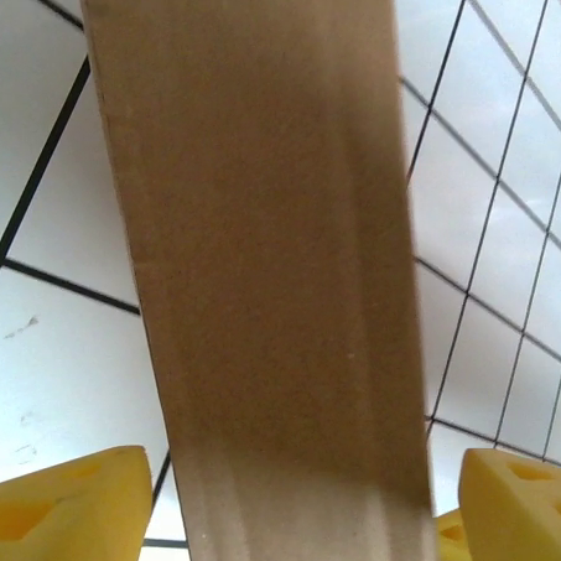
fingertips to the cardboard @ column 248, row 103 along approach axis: 0.9 cm
